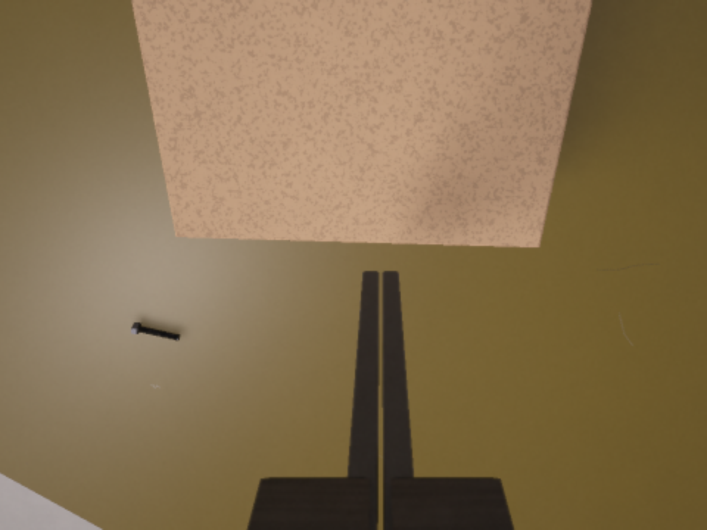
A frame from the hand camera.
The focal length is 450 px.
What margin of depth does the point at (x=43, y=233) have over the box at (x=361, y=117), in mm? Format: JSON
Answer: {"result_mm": 67}
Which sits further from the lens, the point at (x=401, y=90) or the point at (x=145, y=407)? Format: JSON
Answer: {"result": "point at (x=145, y=407)"}
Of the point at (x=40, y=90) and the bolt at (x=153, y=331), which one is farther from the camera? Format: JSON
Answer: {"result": "bolt at (x=153, y=331)"}
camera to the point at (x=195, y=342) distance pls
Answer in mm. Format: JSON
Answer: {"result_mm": 203}
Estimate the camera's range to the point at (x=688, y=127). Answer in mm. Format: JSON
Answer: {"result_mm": 150}
